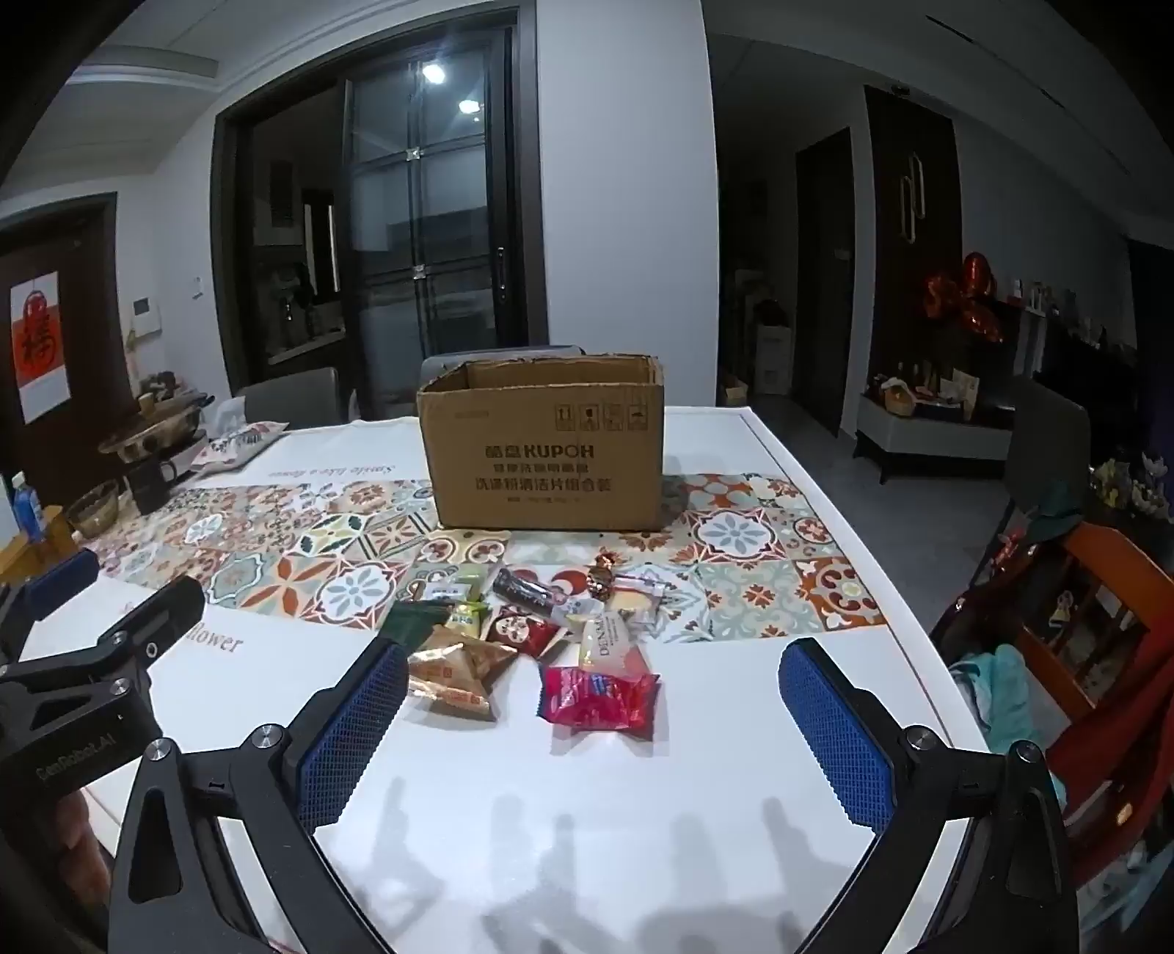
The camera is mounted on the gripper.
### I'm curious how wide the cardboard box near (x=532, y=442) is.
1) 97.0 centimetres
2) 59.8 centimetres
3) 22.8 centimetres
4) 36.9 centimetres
3)

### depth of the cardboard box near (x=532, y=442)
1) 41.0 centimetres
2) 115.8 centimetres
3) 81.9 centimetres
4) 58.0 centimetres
1)

